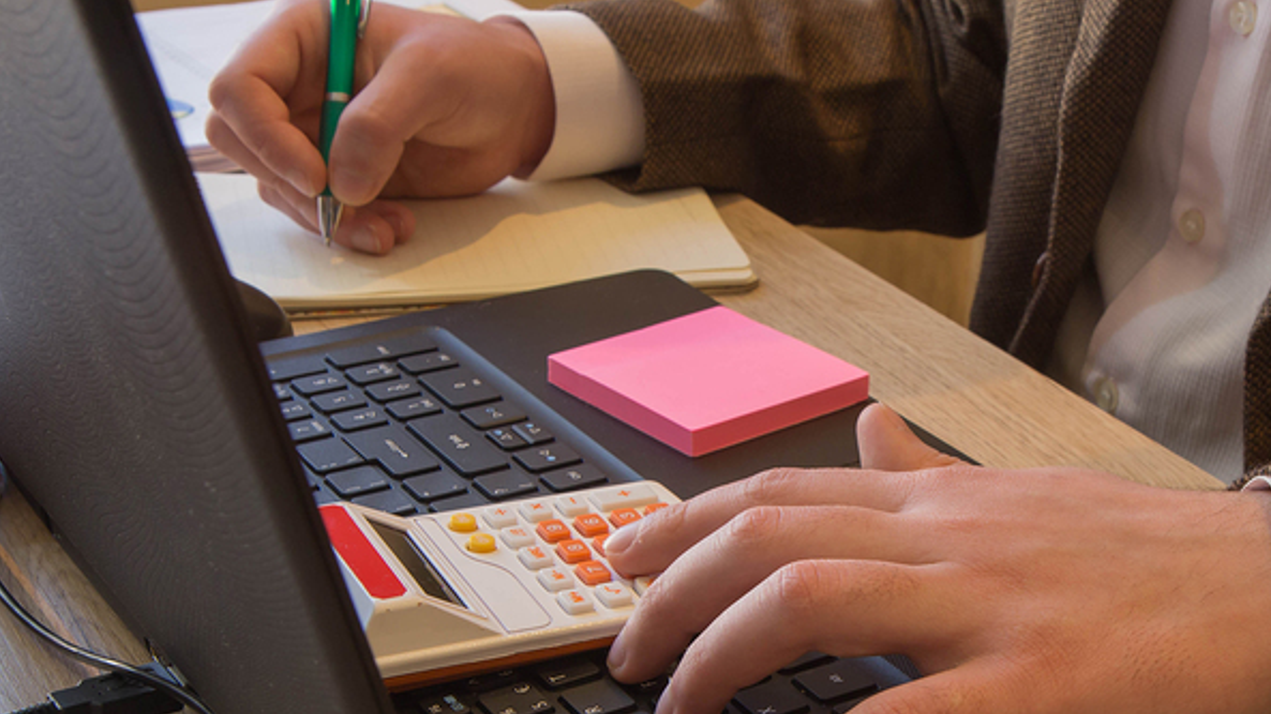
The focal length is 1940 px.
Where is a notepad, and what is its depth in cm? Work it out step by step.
Pixel: (481, 243)
Opposite edges: (223, 251), (734, 239)
Span in the image = sqrt((734 - 223)**2 + (251 - 239)**2) = 511 px
Physical span ~ 22.4 cm
Distance from the camera = focal length * physical span / span in the image = 1940 * 22.4 / 511 = 85.0 cm
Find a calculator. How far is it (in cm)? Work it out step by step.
Pixel: (489, 579)
Opposite edges: (352, 601), (674, 498)
Span in the image = sqrt((674 - 352)**2 + (601 - 498)**2) = 338 px
Physical span ~ 9.8 cm
Distance from the camera = focal length * physical span / span in the image = 1940 * 9.8 / 338 = 56.2 cm
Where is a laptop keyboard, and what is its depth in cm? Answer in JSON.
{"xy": [573, 708], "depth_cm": 53.7}
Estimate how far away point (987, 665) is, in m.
0.530
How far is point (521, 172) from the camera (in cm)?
92.3
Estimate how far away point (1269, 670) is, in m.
0.545
